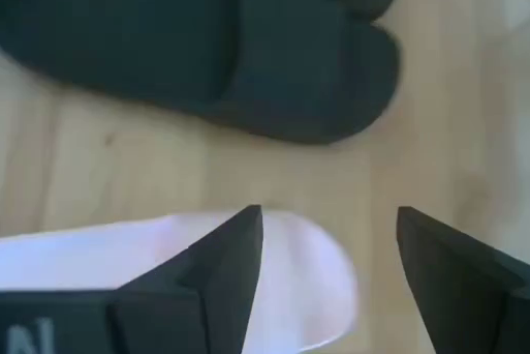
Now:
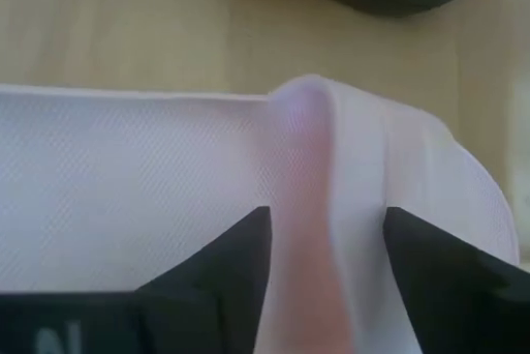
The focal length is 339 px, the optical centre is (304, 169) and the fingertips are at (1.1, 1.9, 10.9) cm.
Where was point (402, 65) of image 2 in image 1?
[325, 178]
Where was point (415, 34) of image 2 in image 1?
[336, 156]
